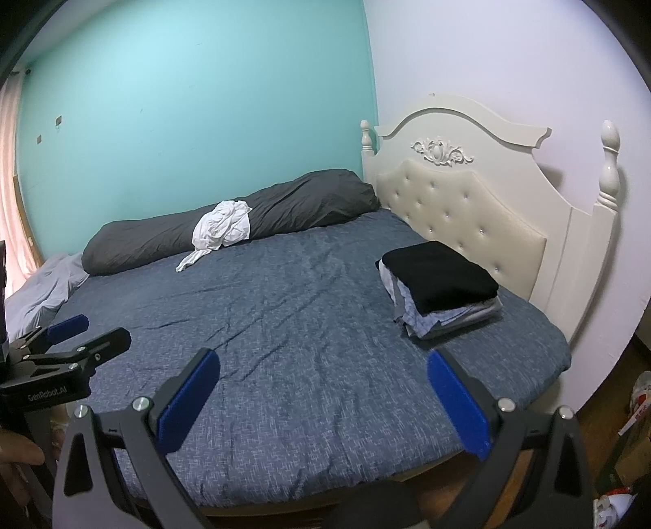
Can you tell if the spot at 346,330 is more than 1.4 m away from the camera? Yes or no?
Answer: no
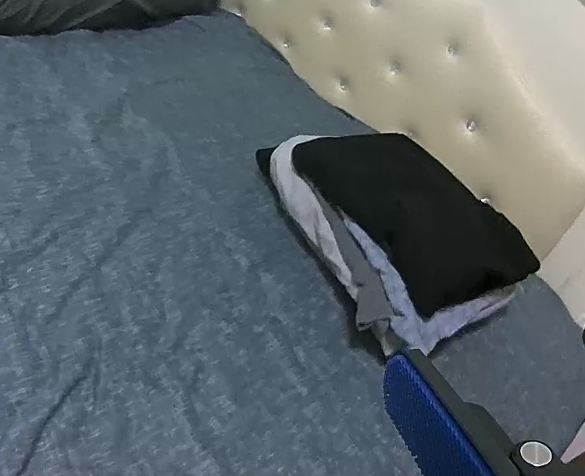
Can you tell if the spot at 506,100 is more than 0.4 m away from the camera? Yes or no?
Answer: yes
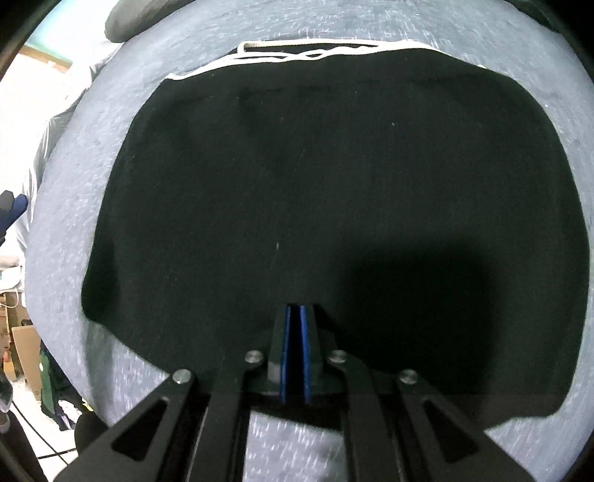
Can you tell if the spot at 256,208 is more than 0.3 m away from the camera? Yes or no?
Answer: no
